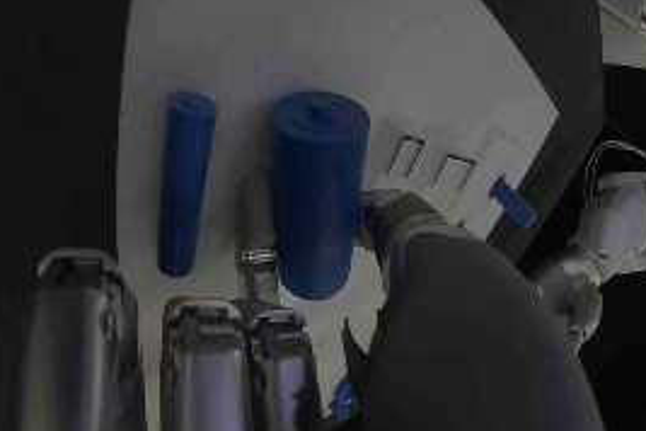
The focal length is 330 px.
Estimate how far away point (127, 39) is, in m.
0.066
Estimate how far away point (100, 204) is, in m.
0.089
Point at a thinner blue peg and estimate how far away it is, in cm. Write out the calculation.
Location: (187, 182)
Opposite edges: (176, 277), (194, 92)
Size in the image = sqrt((194 - 176)^2 + (277 - 92)^2) = 186 px
Real size ≈ 4.8 cm
Distance from the camera = focal length * real size / size in the image = 330 * 4.8 / 186 = 8.5 cm
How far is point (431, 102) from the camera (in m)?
0.151
